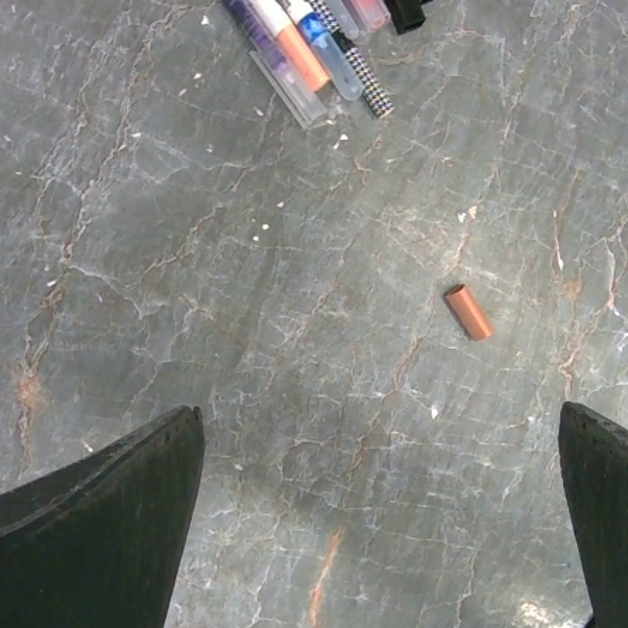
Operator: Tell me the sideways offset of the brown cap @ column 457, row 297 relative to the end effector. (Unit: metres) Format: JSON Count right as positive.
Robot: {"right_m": 0.041}
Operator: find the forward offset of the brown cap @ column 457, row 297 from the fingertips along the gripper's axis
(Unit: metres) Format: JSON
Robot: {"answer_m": 0.142}
